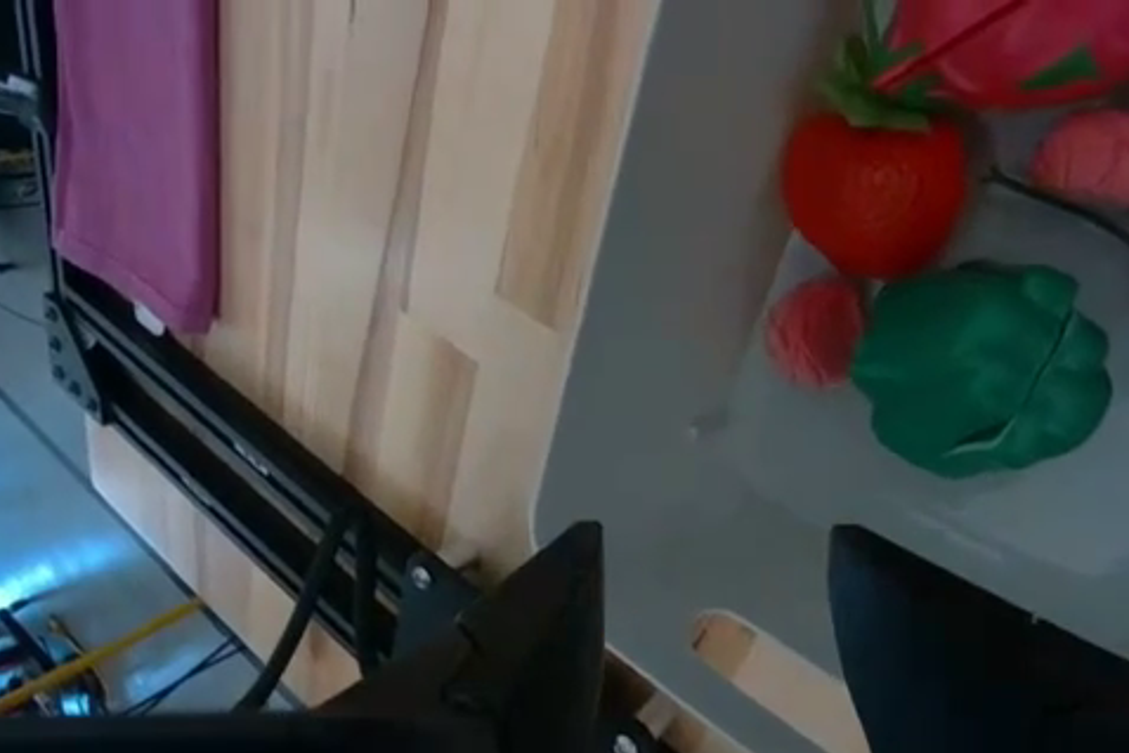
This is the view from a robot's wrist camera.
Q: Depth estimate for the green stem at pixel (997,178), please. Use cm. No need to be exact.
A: about 17 cm
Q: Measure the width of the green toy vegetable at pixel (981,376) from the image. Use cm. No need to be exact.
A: about 5 cm
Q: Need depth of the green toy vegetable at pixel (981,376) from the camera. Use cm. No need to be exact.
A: about 14 cm
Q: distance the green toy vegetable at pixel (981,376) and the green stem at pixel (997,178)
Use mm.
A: about 57 mm
